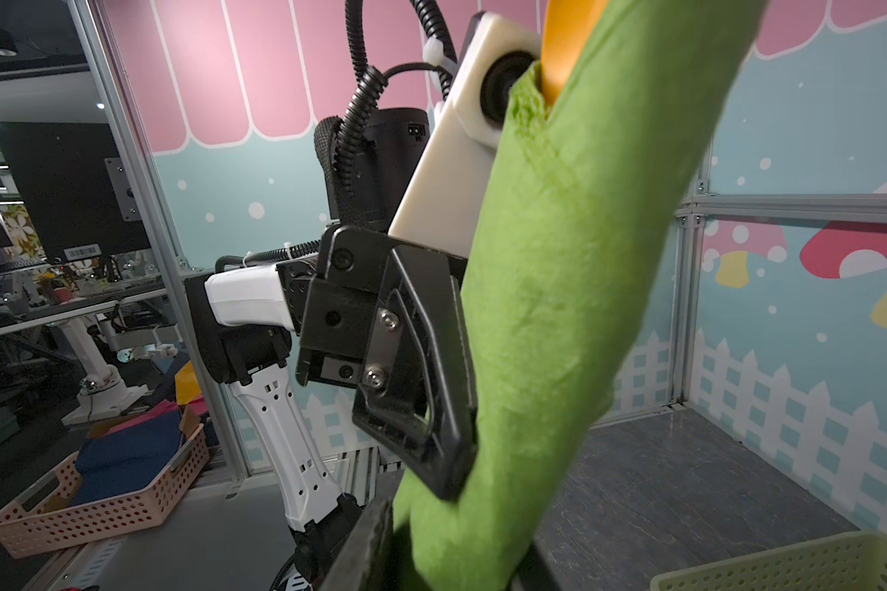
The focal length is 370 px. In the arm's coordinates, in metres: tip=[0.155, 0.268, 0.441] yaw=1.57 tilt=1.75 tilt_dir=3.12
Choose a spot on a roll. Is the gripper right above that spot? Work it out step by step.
Roll: at (550, 316)
Spot straight below the gripper: (436, 522)
Error right in the picture: about 0.025 m
Error up in the picture: about -0.019 m (as if seen from straight overhead; perspective puts the point's pixel above the landing spot)
Picture right, in the arm's axes = (cos(yaw), sin(yaw)) = (cos(1.57), sin(1.57)) = (0.001, 1.000)
Picture up, in the arm's axes = (-sin(yaw), cos(yaw)) = (-1.000, 0.001)
Move = error right * picture right + error up * picture up = 0.025 * (0.001, 1.000) + (-0.019) * (-1.000, 0.001) = (0.019, 0.025) m
New position = tip + move = (0.155, 0.268) + (0.019, 0.025) = (0.174, 0.293) m
Distance to move = sqrt(0.019^2 + 0.025^2) = 0.031 m
Lined up (within 0.02 m)? 0.031 >= 0.02, so no
